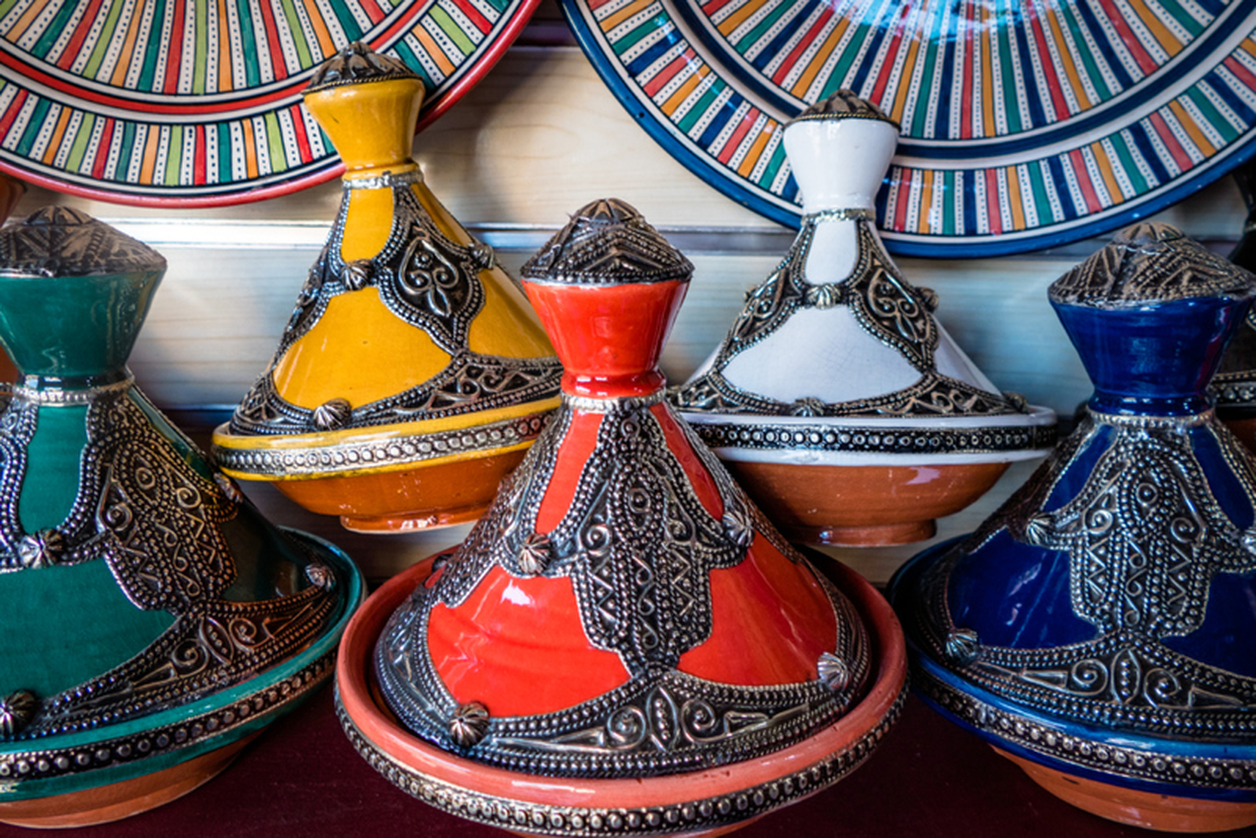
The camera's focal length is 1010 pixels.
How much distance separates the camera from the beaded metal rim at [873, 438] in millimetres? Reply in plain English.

I'd say 555 mm.

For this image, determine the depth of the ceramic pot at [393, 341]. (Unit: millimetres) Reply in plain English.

Roughly 598 mm from the viewpoint.

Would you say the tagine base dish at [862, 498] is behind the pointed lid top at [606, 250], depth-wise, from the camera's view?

Yes

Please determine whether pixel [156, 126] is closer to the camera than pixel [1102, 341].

No

